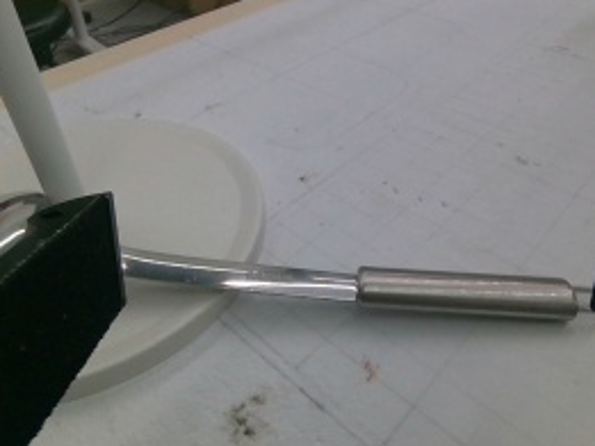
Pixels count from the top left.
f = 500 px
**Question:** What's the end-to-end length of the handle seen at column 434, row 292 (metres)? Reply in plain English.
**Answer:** close to 0.100 meters

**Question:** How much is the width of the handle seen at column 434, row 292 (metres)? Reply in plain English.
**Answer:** It's about 0.018 meters across.

